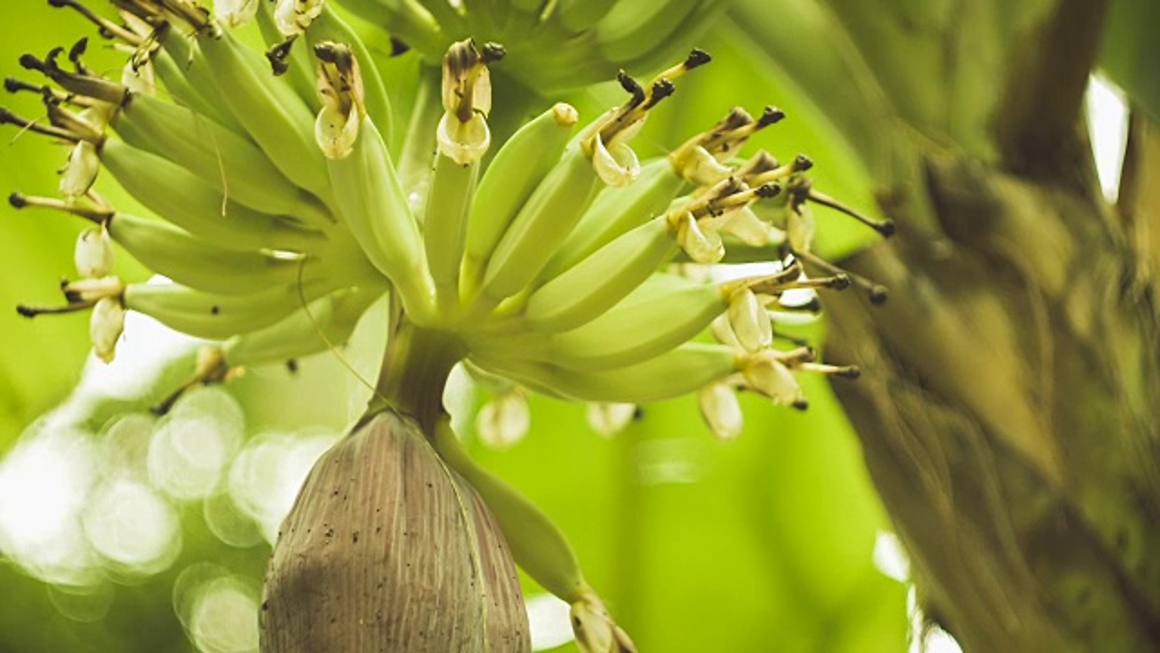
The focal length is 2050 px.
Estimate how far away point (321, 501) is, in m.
0.630
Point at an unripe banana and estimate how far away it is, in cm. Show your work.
Position in the image: (624, 378)
Opposite edges: (475, 363), (736, 370)
Apparent span = √((736 − 475)² + (370 − 363)²) = 261 px
Real span ≈ 9.2 cm
Distance = focal length × real span ÷ apparent span = 2050 × 9.2 ÷ 261 = 72.3 cm
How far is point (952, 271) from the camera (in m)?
0.839
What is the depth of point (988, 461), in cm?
80.0
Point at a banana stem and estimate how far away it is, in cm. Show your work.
Position in the image: (415, 372)
Opposite edges: (405, 412), (428, 329)
Apparent span = √((428 − 405)² + (412 − 329)²) = 86 px
Real span ≈ 2.9 cm
Distance = focal length × real span ÷ apparent span = 2050 × 2.9 ÷ 86 = 69.1 cm
